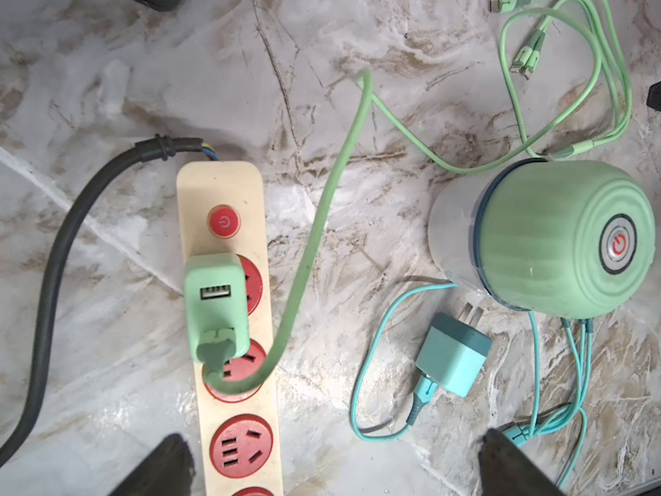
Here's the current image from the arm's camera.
> How far do the fingertips need to slide left or right to match up with the green adapter at (216,311)? No need to be exact.
left: 0.05 metres
> Which way must you shift to be aligned with the power strip: left or right?
left
> How big a vertical shift, in the gripper's own frame, aims the gripper at the power strip? No need to be exact.
down: 0.12 metres
> lateral delta fingertips to the mint green meat grinder
No need to be exact.
right: 0.11 metres
> which way to nudge the arm for the teal adapter at (454,355), left or right
right
